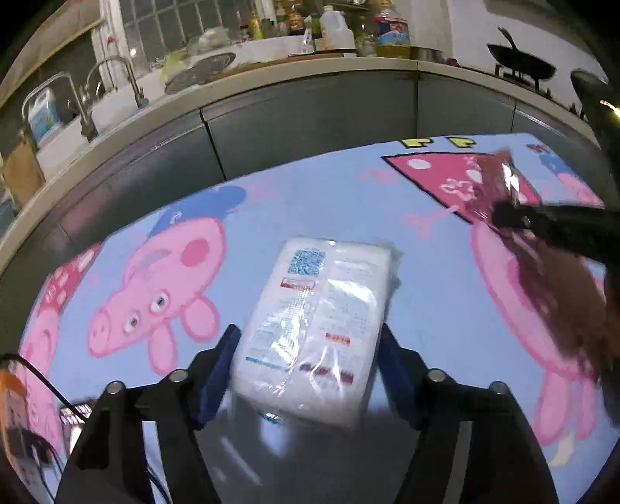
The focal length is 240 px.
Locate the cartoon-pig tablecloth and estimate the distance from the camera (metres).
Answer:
[318,202], 0.210 metres

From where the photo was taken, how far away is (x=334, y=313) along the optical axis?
0.351 feet

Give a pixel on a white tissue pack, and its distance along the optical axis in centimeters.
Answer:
(316, 330), 10.3 centimeters

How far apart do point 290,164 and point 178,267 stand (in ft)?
0.583

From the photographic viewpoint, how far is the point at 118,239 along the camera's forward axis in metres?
0.248

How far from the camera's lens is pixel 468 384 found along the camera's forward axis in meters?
0.095

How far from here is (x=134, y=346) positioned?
0.140 metres

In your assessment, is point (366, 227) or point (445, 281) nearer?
point (445, 281)

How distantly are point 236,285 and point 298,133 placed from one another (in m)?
0.520

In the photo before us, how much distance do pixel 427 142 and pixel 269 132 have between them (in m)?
0.376

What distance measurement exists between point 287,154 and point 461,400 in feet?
2.001

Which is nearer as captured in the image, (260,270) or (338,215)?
(260,270)

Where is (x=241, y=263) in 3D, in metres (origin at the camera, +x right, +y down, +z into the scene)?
(-0.048, -0.002, 0.176)

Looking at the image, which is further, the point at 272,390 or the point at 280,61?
the point at 280,61

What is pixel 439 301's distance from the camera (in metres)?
0.131

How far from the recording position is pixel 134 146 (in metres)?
0.341

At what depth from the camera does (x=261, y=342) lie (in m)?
0.102

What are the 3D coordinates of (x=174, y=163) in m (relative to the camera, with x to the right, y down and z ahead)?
(-0.281, -0.218, 0.416)

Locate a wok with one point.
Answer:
(519, 62)

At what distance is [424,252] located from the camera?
0.155m
